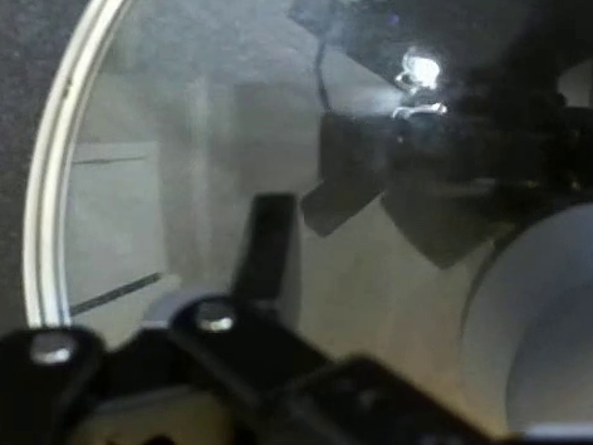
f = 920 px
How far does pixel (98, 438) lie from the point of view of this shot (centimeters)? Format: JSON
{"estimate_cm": 11.0}

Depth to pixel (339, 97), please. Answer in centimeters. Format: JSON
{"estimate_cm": 21.0}

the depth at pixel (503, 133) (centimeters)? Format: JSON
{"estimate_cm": 20.9}

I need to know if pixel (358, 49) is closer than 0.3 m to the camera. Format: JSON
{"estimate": true}

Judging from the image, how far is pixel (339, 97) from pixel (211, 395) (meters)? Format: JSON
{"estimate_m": 0.112}

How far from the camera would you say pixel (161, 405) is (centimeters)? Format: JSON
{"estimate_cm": 11.5}

